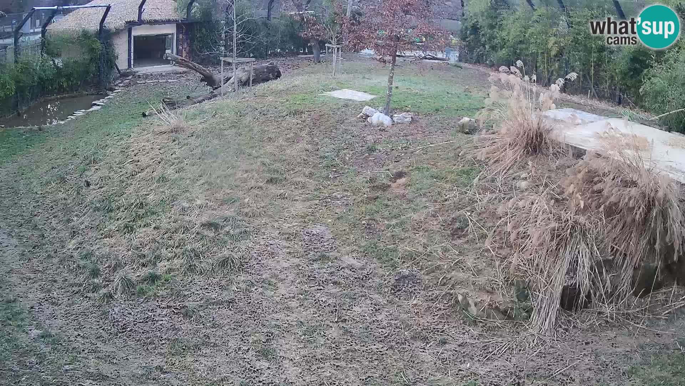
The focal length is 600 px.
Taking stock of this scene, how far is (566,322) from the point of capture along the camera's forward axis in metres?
4.05

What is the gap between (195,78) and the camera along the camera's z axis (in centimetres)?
1460

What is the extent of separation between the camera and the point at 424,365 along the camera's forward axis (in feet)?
12.1

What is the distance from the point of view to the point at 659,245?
4.25 m

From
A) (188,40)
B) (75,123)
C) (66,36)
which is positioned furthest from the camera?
(188,40)

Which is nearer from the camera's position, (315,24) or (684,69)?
(684,69)

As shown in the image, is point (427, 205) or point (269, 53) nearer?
point (427, 205)

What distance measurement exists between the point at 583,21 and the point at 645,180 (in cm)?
778

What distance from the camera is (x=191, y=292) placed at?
179 inches

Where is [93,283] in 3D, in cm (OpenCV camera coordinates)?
(-198, 72, 480)

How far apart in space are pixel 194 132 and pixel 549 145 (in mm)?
4310

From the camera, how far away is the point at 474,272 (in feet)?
14.5

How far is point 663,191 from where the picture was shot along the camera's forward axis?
4.16 metres

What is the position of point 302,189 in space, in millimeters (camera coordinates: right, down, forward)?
(-396, -30, 5945)

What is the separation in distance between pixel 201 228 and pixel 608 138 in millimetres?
3449

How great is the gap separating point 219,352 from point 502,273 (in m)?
2.04

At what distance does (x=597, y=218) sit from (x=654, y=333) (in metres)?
0.87

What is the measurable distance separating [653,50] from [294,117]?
219 inches

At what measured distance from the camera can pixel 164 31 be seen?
16562 mm

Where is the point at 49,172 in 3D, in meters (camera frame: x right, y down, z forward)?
(-3.52, -0.25, 7.25)

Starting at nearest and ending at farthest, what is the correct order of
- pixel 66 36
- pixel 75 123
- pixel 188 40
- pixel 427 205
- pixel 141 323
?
1. pixel 141 323
2. pixel 427 205
3. pixel 75 123
4. pixel 66 36
5. pixel 188 40

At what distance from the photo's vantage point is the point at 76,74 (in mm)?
12469

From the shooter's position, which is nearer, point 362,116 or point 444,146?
point 444,146
